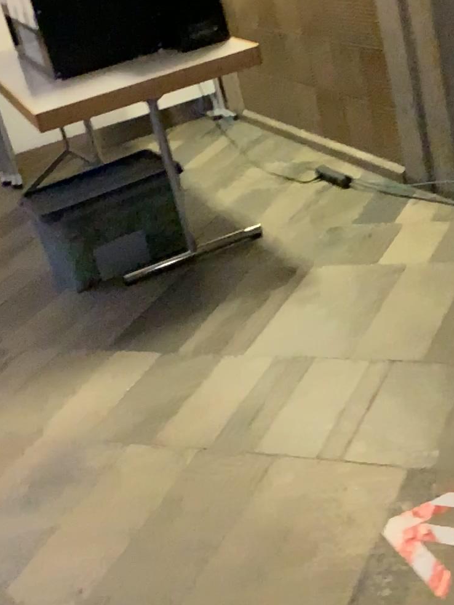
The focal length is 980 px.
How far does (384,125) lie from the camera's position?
3.91 meters

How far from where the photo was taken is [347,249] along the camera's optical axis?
139 inches

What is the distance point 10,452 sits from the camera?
282 cm

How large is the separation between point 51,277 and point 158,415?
1171 mm

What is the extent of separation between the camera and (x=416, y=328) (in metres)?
2.90

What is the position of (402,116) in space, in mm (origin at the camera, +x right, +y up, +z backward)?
(661, 700, -3610)

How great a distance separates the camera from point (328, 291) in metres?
3.26

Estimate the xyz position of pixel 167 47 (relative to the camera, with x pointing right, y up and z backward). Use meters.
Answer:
(-0.23, 0.97, -3.64)

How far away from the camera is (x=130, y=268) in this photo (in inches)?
148

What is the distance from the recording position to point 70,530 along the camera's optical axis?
242 cm

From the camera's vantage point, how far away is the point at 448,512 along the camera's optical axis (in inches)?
84.5

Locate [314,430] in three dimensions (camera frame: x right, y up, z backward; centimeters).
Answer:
(23, -33, -256)

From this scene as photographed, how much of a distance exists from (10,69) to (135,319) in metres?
1.37

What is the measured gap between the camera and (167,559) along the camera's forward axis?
7.36 feet
